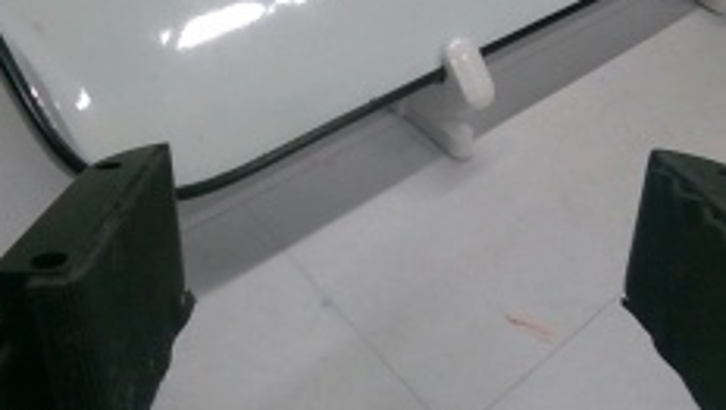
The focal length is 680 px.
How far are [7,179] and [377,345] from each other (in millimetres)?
120

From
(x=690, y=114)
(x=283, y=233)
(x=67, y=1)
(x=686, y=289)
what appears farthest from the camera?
(x=690, y=114)

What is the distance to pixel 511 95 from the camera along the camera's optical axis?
0.26 metres

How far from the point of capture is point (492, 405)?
0.17 metres

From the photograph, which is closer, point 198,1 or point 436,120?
point 198,1

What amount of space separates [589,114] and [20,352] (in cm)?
22.8

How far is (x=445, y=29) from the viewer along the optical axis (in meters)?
0.21

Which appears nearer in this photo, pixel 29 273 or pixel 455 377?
pixel 29 273

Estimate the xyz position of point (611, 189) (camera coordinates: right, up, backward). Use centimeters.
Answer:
(8.6, 0.5, -23.5)

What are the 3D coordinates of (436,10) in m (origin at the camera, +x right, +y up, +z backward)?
(0.022, 0.058, -0.210)

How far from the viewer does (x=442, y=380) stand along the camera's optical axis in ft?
0.58

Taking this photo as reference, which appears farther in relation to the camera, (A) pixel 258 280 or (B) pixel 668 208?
(A) pixel 258 280

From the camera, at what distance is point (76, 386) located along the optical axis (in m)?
0.08

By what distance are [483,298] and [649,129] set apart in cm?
11.0

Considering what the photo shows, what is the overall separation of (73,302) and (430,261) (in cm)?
14.0

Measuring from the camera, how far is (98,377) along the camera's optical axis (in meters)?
0.08

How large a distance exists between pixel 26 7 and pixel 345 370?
0.11 m

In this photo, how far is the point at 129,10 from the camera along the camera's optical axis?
162 mm

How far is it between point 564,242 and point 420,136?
6.1 cm

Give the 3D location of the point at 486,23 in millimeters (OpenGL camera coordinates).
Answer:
(39, 57, -221)

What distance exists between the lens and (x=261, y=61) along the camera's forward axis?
17.9cm

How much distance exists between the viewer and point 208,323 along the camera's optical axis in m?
0.18

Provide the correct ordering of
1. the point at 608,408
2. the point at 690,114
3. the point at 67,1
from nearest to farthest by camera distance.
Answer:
the point at 67,1, the point at 608,408, the point at 690,114
